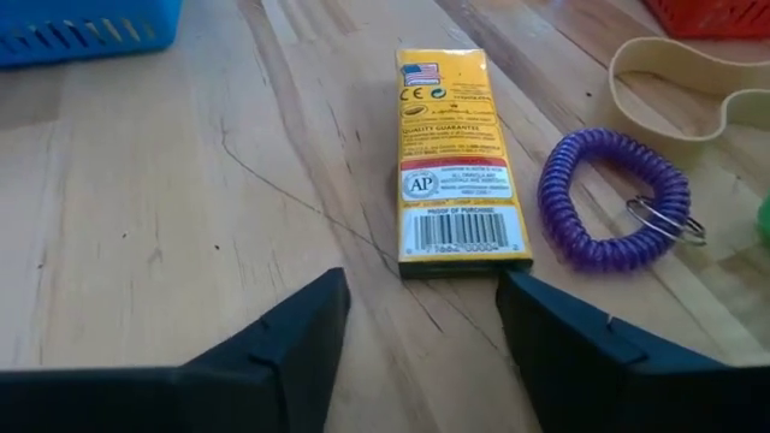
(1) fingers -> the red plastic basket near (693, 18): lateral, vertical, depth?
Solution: Right: 0.115 m, then up: 0.076 m, then forward: 0.084 m
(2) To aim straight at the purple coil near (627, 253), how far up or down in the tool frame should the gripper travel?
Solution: Up: 0.012 m
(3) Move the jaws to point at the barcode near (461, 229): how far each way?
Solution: Right: 0.007 m, then up: 0.018 m
